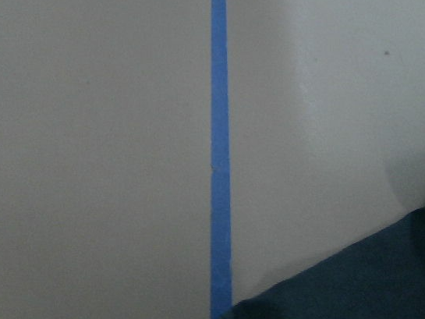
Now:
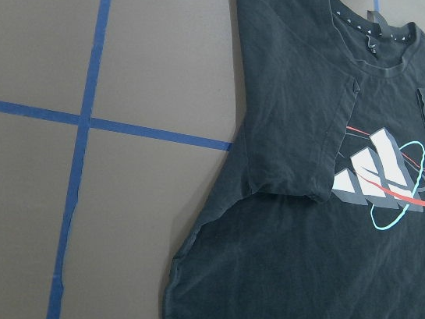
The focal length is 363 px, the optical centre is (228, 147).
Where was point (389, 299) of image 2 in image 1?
out of view
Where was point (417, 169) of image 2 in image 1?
out of view
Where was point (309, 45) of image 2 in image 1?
out of view
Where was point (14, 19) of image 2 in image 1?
out of view
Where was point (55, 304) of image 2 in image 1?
out of view
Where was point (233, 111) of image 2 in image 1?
out of view
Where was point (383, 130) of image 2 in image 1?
out of view
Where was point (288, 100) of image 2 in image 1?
out of view
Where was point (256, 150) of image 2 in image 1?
out of view
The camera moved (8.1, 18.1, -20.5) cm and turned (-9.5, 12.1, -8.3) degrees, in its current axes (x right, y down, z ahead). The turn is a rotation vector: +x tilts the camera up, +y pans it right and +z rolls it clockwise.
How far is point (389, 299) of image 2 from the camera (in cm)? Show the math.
In image 1: out of view, so can't triangulate
Estimated depth ≈ 44.0 cm
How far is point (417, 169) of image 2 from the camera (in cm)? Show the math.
In image 1: out of view, so can't triangulate
Estimated depth ≈ 51.9 cm
